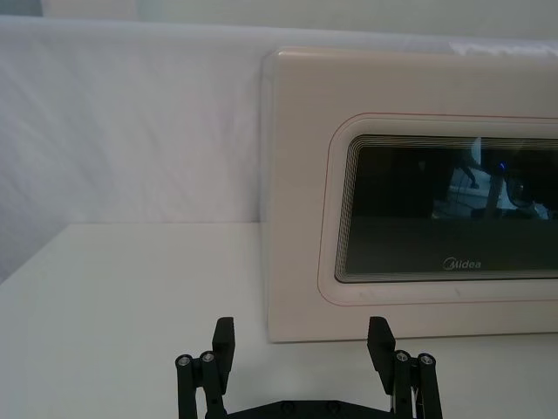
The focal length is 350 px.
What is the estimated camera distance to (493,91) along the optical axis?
0.23 m

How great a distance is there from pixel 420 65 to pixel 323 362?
0.25m

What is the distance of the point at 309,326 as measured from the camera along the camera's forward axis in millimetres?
305

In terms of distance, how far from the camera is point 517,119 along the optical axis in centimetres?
24.2

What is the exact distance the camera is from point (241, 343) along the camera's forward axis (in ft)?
1.08

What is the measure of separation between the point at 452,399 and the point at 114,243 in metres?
0.44

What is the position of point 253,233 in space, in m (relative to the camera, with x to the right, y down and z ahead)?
(-0.045, 0.037, 0.539)

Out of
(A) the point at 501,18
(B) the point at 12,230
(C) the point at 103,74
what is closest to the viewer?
(C) the point at 103,74

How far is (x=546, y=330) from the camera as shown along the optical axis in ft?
1.11

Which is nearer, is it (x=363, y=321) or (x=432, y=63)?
(x=432, y=63)

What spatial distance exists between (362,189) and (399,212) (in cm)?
3.8

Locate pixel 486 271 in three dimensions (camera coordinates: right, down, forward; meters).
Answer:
(0.179, 0.054, 0.300)

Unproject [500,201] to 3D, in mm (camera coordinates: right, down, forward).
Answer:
(175, -7, 275)

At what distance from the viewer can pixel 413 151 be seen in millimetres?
249

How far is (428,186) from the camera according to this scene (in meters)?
0.26

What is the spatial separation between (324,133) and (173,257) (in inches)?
12.37

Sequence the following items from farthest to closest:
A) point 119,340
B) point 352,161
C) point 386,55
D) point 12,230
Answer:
point 12,230
point 119,340
point 352,161
point 386,55

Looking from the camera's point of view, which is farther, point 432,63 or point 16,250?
point 16,250

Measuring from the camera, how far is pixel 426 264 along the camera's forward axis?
0.29 m

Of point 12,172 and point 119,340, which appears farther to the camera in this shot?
point 12,172

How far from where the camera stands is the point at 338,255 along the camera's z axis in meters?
0.28

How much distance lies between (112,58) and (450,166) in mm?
435

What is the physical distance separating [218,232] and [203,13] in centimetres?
34.8
